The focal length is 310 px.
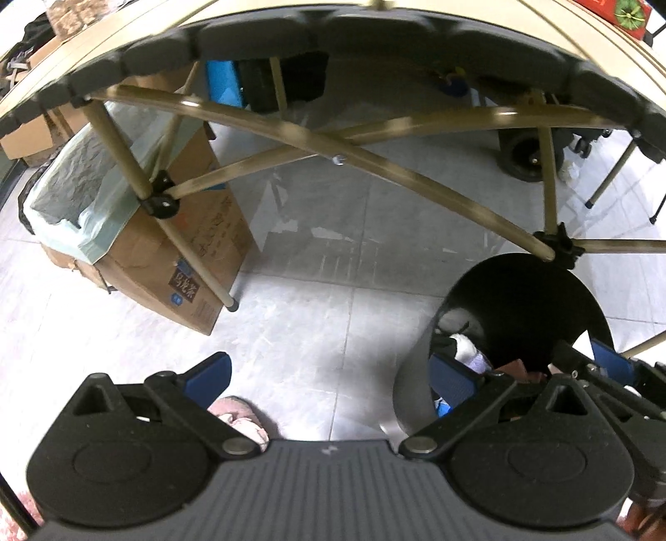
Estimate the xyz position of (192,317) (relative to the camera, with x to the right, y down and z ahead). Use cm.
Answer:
(-22.1, 6.2, 46.2)

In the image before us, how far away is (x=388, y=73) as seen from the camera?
0.880 m

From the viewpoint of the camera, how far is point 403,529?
0.036 meters

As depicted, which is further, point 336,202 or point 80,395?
point 336,202

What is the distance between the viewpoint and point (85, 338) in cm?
53.3

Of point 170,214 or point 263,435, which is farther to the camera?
point 263,435

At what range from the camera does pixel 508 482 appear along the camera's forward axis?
0.135 ft

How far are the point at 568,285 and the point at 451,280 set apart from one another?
0.293 m

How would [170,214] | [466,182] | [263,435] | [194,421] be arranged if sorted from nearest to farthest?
[194,421]
[170,214]
[263,435]
[466,182]

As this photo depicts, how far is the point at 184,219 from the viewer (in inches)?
14.81

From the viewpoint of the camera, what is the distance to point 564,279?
0.845ft

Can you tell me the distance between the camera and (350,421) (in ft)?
1.494

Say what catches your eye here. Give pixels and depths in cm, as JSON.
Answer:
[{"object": "pale green bag", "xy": [79, 196], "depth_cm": 35.1}, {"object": "pink fuzzy slipper", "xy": [239, 418], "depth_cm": 41.0}, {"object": "bin", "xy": [520, 300], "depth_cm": 32.6}, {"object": "brown cardboard box", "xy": [154, 262], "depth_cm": 34.0}]

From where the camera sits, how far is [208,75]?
0.719 m

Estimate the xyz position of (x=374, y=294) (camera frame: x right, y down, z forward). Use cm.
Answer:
(7.7, 2.8, 54.7)

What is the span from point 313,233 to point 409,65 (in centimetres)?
81.0

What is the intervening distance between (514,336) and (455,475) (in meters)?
0.410

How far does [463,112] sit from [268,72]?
67.7cm
